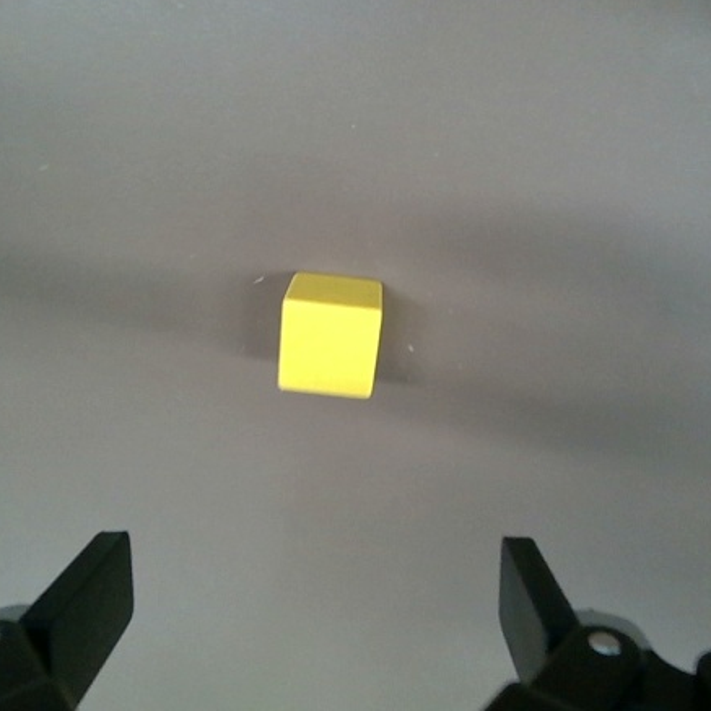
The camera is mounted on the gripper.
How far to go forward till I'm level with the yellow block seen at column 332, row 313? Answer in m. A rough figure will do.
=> 0.16
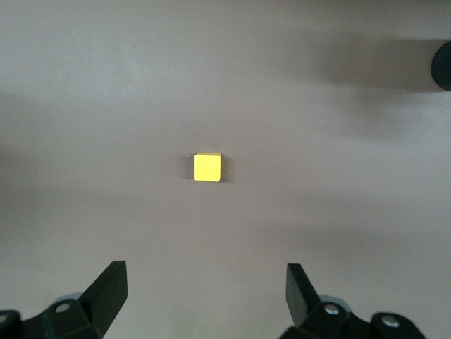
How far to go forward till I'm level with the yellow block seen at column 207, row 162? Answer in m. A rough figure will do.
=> 0.37
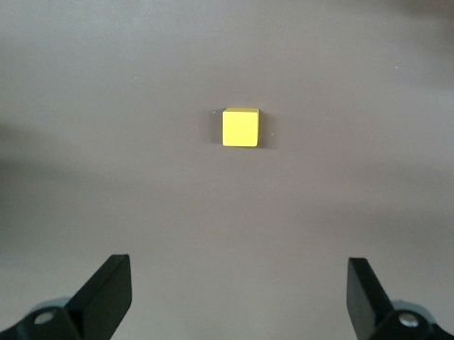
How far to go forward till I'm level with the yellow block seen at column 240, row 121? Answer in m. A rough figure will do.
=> 0.37
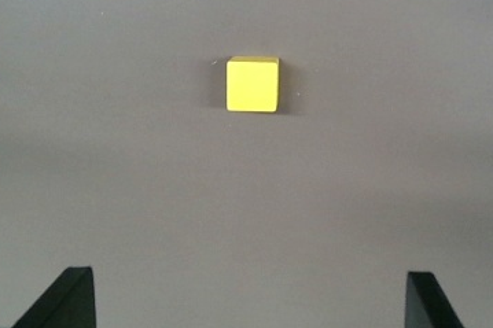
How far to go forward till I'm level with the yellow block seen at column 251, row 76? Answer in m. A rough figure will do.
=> 0.37
